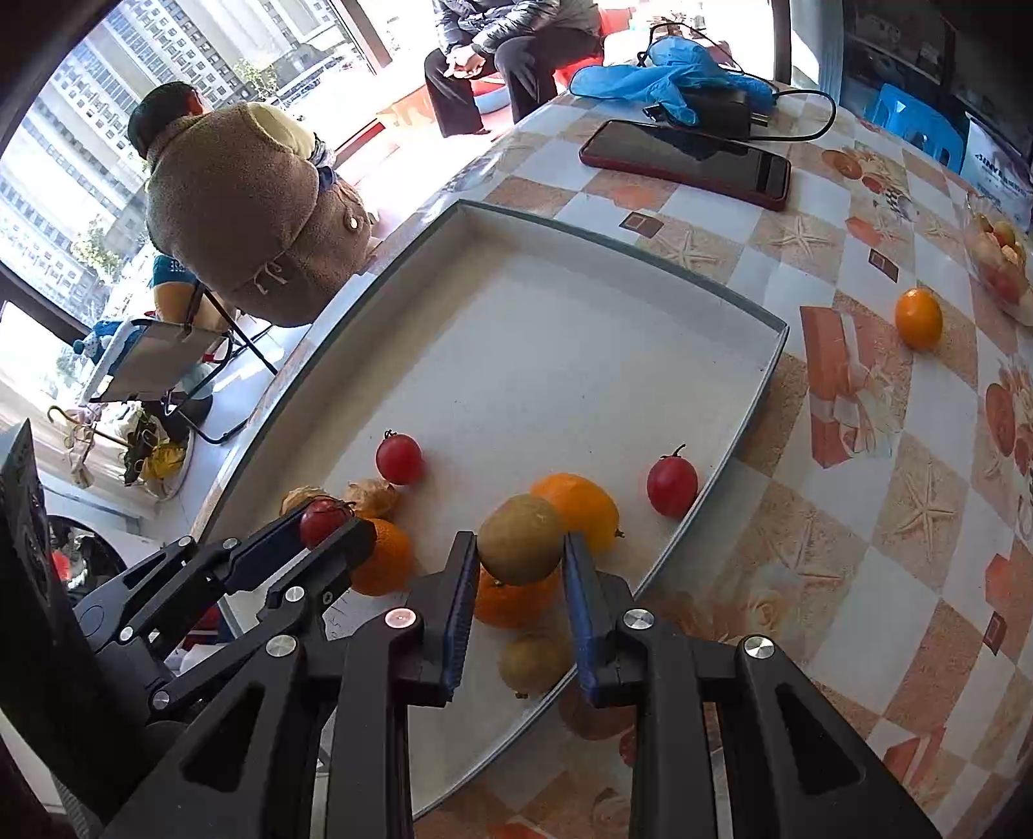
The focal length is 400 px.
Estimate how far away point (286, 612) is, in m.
0.09
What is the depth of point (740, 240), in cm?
19.5
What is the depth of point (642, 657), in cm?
7.0
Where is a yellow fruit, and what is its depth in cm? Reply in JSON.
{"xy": [582, 502], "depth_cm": 14.0}
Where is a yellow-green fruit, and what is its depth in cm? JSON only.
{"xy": [521, 537], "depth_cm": 10.7}
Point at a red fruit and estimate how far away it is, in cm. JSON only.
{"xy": [672, 485], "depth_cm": 14.6}
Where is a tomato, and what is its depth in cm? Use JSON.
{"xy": [399, 458], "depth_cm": 17.9}
